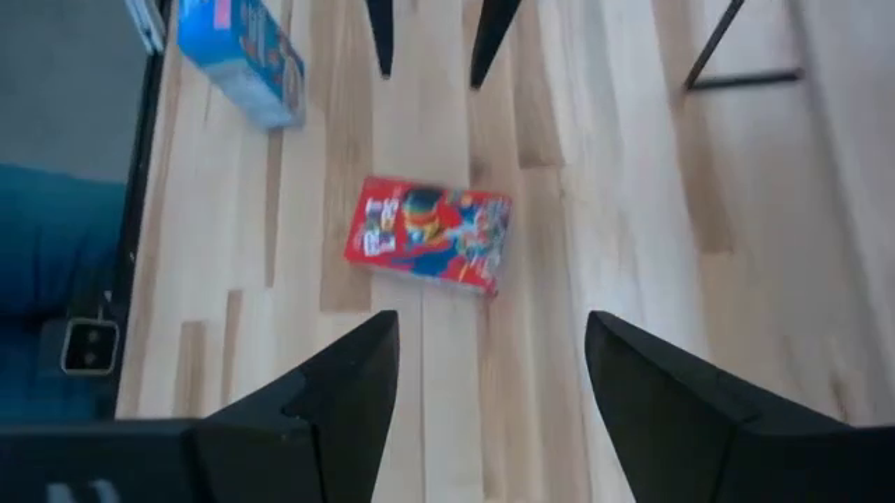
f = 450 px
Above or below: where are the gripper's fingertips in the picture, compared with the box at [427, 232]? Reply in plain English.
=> The gripper's fingertips appear below the box at [427, 232] in the picture.
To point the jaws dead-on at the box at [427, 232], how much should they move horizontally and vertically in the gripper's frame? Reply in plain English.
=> The alignment correction needed for the box at [427, 232] in the gripper's frame is 2.9 centimeters left and 4.9 centimeters down.
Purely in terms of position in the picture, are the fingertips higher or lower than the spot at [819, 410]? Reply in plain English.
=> In the picture, the fingertips appear higher than the spot at [819, 410].
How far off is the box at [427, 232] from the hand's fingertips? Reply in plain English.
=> Measured at the fingertips, my distance to the box at [427, 232] is 24.2 centimeters.
